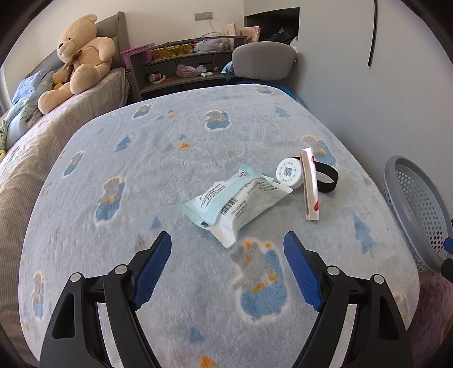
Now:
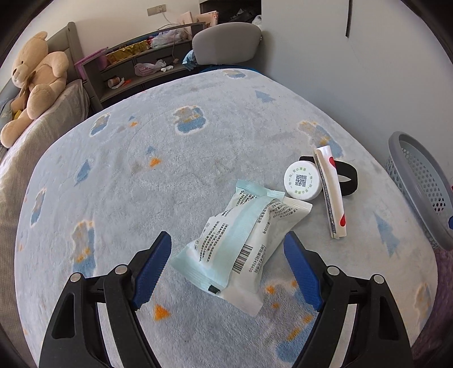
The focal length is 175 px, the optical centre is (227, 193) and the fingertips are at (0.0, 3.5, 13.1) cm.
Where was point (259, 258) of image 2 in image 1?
[240, 207]
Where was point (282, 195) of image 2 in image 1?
[271, 179]
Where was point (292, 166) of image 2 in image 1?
[283, 161]
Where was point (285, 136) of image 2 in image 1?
[288, 144]
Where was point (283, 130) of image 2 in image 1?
[288, 139]
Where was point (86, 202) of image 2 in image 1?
[123, 164]
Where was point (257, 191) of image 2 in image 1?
[253, 173]
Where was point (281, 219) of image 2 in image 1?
[265, 193]
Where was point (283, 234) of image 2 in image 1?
[265, 206]
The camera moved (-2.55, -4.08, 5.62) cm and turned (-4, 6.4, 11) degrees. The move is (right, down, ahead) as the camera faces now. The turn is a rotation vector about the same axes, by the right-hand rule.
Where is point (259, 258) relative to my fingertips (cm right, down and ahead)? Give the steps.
Match in image 1: (240, 207)
Lens distortion: too large to triangulate
Depth ≈ 10.6 cm
Right of the camera ≈ 2.1 cm
Down from the camera ≈ 4.2 cm
From the fingertips = (right, down, depth) - fingertips = (2.1, 4.2, 10.6) - (0.0, 3.5, 13.1) = (2.1, 0.7, -2.5) cm
Between the fingers? maybe
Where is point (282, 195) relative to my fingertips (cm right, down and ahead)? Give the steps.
Match in image 1: (271, 179)
Lens distortion: small
Corrected for the turn = (271, 179) rotated by (4, -6.4, -11) degrees = (247, 161)
Disparity in x = 247 - 282 = -35 px
Pixels from centre = 247 - 227 = 20 px
Depth = (focal length · move right - pixels from centre · move ahead) / disparity = (175 · (-2.55) - 20 · 5.62) / (-35) = (-446.25 - 112.4) / (-35) = -558.65 / (-35) = 16.0 cm
Right of the camera = (x - centre x) · depth / focal length = (282 - 227) · 16.0 / 175 = 5.0 cm
Down from the camera = (y - centre y) · depth / focal length = (195 - 193) · 16.0 / 175 = 0.2 cm
From the fingertips = (right, down, depth) - fingertips = (5.0, 0.2, 16.0) - (0.0, 3.5, 13.1) = (5.0, -3.3, 2.9) cm
Between the fingers? no
